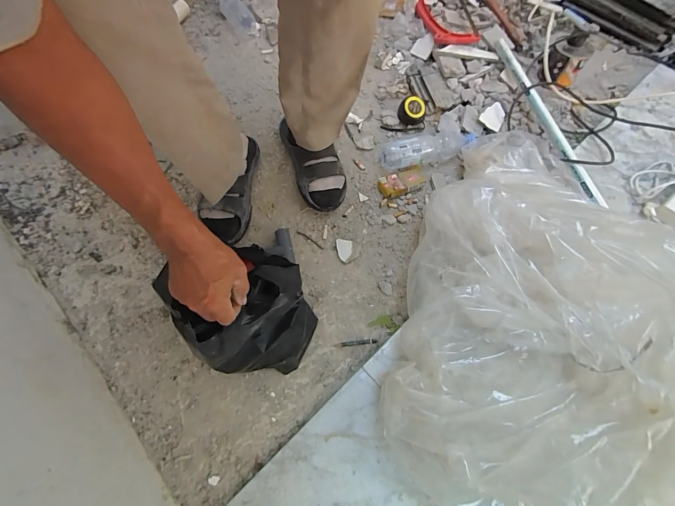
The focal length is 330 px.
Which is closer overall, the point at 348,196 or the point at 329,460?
the point at 329,460

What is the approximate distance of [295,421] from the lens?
23.56 inches

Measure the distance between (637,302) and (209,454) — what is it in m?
0.732

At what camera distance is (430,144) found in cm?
79.0

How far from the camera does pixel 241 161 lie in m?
0.708

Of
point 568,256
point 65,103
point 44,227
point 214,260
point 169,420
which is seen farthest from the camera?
point 44,227

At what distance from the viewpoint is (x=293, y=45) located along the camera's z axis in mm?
545

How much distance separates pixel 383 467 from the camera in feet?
1.836

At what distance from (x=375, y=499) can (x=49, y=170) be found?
3.309 ft

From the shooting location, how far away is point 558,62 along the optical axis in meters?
0.865

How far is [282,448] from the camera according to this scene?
0.572 metres

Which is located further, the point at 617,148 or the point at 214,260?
the point at 617,148

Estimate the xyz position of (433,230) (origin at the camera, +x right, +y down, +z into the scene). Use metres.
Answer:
(0.184, -0.042, 0.625)

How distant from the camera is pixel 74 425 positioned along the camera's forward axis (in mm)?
472

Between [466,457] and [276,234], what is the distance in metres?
0.532

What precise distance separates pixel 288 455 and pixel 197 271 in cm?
38.5

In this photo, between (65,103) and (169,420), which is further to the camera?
(169,420)

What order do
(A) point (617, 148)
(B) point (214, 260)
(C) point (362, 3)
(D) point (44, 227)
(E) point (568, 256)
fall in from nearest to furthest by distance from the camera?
(B) point (214, 260)
(C) point (362, 3)
(E) point (568, 256)
(D) point (44, 227)
(A) point (617, 148)

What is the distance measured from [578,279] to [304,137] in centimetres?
56.5

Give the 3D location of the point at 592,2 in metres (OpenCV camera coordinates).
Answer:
(0.783, -0.771, 1.013)

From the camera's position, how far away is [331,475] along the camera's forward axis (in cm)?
55.4

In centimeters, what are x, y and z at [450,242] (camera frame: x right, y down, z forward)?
(20.9, -2.0, 60.6)

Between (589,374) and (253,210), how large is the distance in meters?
0.703
